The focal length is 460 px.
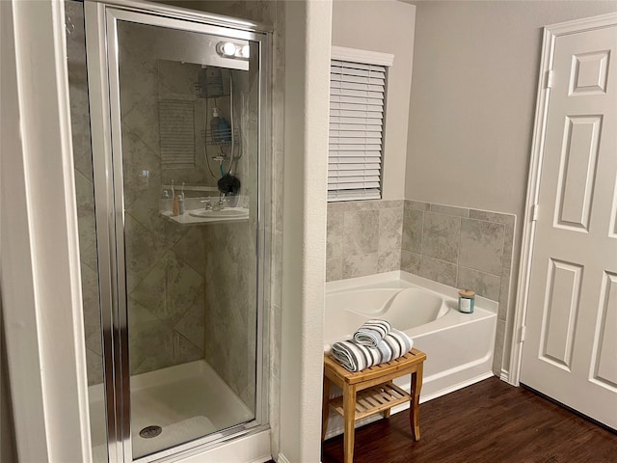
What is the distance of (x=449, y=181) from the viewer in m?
3.23

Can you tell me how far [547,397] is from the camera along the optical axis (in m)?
2.74

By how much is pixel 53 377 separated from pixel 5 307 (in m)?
0.08

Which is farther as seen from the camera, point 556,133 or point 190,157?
point 556,133

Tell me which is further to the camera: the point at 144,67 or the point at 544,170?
the point at 544,170

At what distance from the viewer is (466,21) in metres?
3.02

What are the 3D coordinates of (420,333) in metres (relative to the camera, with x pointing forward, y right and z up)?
(2.62, 0.64, -0.58)

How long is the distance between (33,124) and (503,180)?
9.50 ft

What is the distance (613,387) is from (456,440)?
0.89 metres

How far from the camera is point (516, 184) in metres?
2.79

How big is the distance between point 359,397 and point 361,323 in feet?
2.76

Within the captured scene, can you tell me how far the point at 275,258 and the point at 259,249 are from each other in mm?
89

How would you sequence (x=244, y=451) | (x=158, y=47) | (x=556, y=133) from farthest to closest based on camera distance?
(x=556, y=133) > (x=244, y=451) > (x=158, y=47)

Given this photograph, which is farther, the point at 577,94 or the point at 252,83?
the point at 577,94

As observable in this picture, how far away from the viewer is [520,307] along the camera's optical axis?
2.82 metres

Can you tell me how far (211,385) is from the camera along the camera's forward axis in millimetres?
2361

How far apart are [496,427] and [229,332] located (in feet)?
5.01

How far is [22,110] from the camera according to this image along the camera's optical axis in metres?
0.36

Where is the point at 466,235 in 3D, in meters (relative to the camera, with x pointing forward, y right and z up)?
(3.12, 1.08, -0.03)

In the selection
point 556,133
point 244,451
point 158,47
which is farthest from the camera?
point 556,133

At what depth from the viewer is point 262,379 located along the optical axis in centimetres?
219

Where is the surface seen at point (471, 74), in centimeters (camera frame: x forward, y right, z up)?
(302, 108, 104)

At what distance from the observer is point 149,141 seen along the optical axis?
1.95 metres
